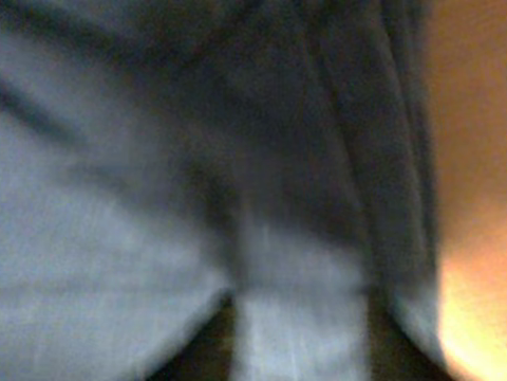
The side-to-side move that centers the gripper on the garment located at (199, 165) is 0.027 m left.
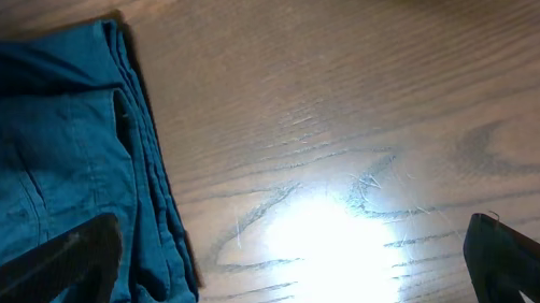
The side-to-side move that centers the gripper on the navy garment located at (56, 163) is 0.217 m left.
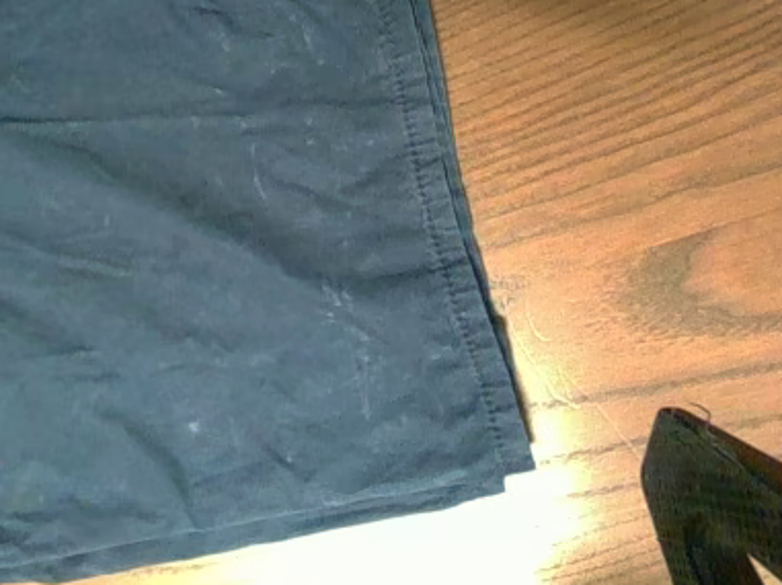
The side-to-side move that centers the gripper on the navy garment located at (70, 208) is 0.115 m left.
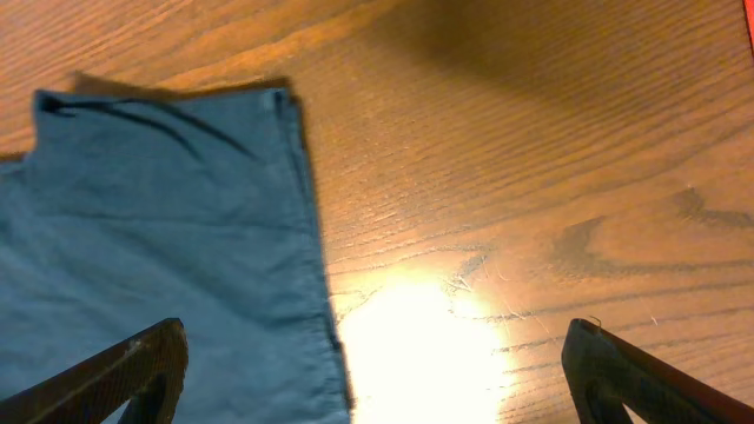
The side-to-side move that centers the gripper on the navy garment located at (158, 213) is 0.183 m left.
